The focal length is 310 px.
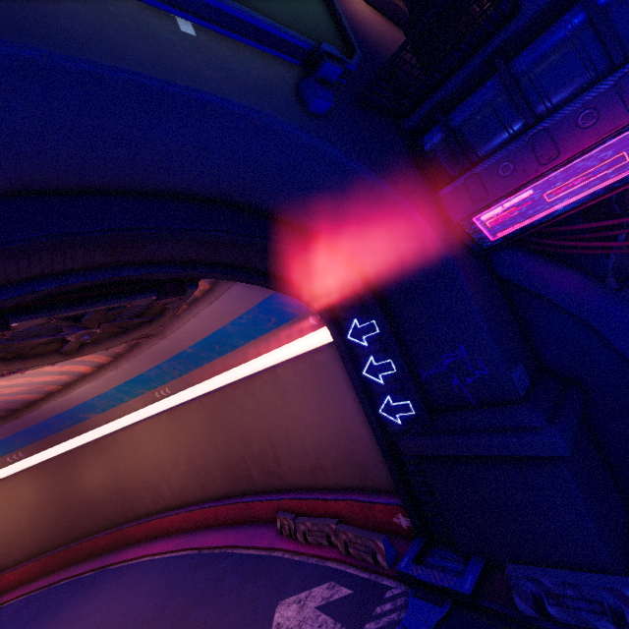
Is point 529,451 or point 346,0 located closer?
point 529,451

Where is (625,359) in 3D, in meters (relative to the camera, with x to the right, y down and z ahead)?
(8.08, 1.16, 8.17)

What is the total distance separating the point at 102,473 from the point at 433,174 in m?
28.2

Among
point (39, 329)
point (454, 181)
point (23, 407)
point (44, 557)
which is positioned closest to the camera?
point (454, 181)

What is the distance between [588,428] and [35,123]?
13.6 m

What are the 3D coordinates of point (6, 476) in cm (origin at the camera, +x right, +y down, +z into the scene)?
(-2396, 1257, 2445)

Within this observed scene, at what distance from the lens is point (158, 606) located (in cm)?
1396

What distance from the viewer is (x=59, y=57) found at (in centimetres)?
353

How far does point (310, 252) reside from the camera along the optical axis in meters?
8.73

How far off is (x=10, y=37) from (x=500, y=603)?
44.9 feet

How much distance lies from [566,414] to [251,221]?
897 centimetres

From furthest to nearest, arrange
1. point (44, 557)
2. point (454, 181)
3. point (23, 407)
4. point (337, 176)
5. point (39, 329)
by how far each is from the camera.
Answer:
point (44, 557) → point (23, 407) → point (39, 329) → point (454, 181) → point (337, 176)

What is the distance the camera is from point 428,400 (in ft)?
31.9

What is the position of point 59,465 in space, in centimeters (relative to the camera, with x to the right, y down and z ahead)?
(-1923, 1138, 2372)

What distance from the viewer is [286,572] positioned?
41.7ft

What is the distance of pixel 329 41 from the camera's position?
6312 millimetres

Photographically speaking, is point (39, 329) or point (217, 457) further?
point (217, 457)

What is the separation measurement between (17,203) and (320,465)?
14156 mm

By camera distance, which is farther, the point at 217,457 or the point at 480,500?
the point at 217,457

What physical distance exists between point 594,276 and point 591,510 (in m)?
6.43

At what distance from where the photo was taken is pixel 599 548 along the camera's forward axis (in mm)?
7055

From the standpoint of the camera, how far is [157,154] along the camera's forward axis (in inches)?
215

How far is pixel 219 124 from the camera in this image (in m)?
5.30
